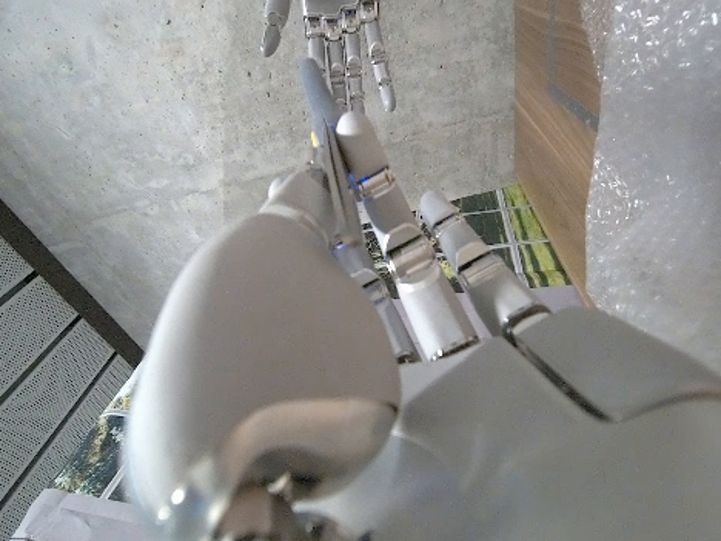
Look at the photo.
Q: depth check: point (51, 398) vs point (367, 84), which is farther
A: Point (51, 398)
Q: Which is farther away in this picture, point (63, 247) or point (506, 239)?
A: Point (63, 247)
Q: Could you estimate how far point (31, 292) is from the camera?
A: ~44.4 inches
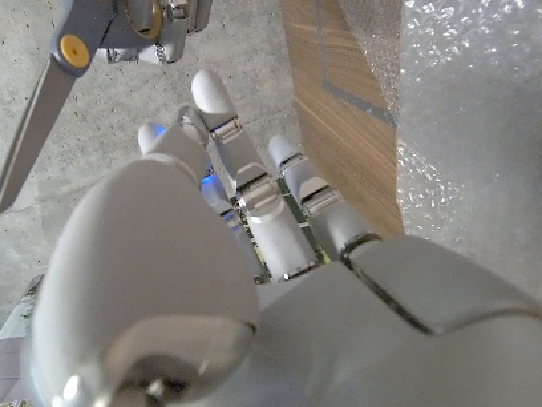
Q: depth check: point (37, 55) vs point (384, 111), which is farther
A: Point (37, 55)
Q: Which is farther away in this picture, point (360, 113) or point (439, 11)?
A: Point (360, 113)
Q: Could you estimate how far point (541, 32) is from the camera?
A: ~7.4 inches
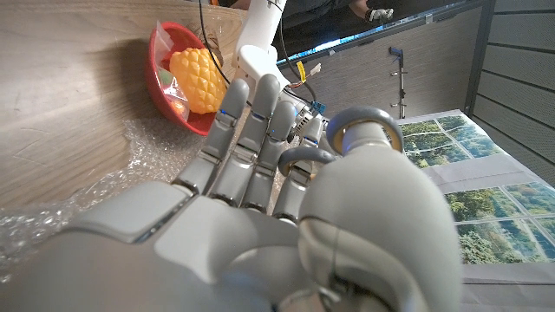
Q: depth check: point (320, 21) vs the bowl near (164, 61), which is farther
A: Point (320, 21)
Q: Which is farther away in this picture, point (362, 61) or point (159, 102)?
A: Point (362, 61)
Q: Could you estimate how far point (373, 61) is from the camera?
A: ~71.5 inches
